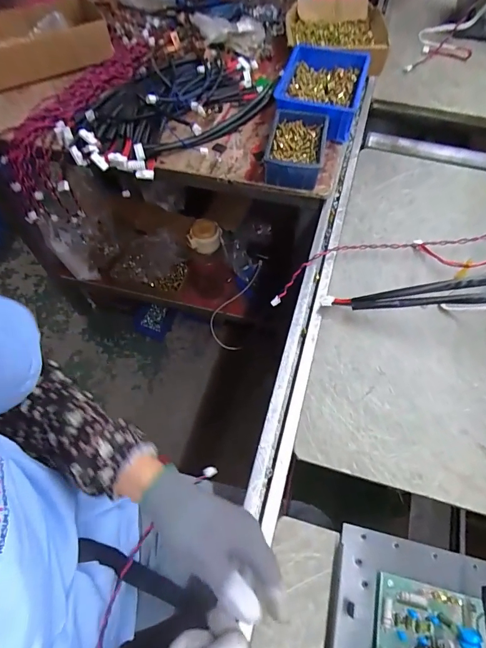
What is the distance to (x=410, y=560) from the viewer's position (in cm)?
39.3

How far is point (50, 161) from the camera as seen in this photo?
0.71 m

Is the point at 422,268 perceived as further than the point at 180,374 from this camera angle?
No

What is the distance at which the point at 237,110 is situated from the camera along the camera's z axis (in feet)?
2.44

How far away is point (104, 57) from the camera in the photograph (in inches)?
32.27

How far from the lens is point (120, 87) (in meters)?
0.77

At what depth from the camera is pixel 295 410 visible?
0.48 m

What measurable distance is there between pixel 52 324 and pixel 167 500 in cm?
128.9

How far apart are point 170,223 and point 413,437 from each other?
0.85 m

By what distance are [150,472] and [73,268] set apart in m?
0.94

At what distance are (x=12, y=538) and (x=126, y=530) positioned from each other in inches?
11.17

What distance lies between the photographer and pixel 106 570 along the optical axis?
1.344 ft

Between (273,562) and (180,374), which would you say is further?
(180,374)

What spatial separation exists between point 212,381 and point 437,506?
70.4 centimetres

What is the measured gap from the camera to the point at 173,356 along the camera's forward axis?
1.31 m

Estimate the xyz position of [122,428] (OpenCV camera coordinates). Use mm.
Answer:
(-117, 101, 362)

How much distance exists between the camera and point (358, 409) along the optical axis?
480mm

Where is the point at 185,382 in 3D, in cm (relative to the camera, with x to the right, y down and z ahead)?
(-19.1, 19.3, 123.7)

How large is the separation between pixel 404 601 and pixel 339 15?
1.18 metres

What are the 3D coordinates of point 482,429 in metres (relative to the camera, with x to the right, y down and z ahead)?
(0.300, 0.133, 0.470)

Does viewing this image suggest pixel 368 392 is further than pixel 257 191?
No

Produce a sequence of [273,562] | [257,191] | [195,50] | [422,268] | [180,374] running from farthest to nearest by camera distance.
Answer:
[180,374]
[195,50]
[257,191]
[422,268]
[273,562]

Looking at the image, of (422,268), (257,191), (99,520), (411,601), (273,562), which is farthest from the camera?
(257,191)
